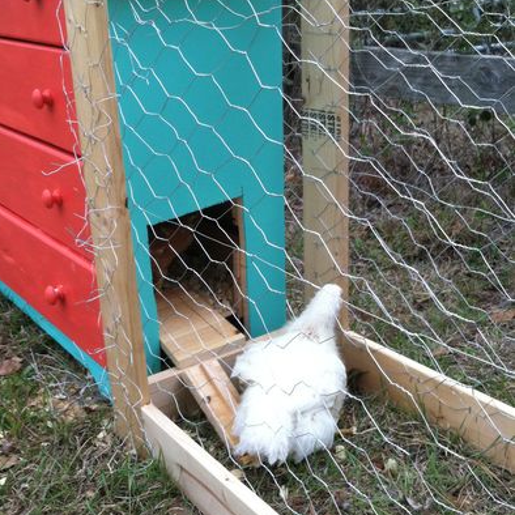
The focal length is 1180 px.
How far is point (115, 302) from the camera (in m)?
1.998
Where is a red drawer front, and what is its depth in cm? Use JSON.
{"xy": [37, 271], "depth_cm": 233.7}
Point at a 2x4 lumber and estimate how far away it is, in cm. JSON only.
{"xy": [103, 178], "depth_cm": 195.5}
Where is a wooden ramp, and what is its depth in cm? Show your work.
Position in the image: (201, 353)
Endpoints: (178, 288), (234, 445)
Apparent size = sqrt((234 - 178)**2 + (445 - 288)**2) = 167 px
Real size ~ 30.3 cm
Distance from the camera = focal length * real size / apparent size = 1180 * 30.3 / 167 = 214.1 cm
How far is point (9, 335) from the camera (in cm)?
246.0
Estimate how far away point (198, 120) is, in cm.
209.0
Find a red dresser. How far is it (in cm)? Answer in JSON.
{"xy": [18, 128], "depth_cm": 229.3}
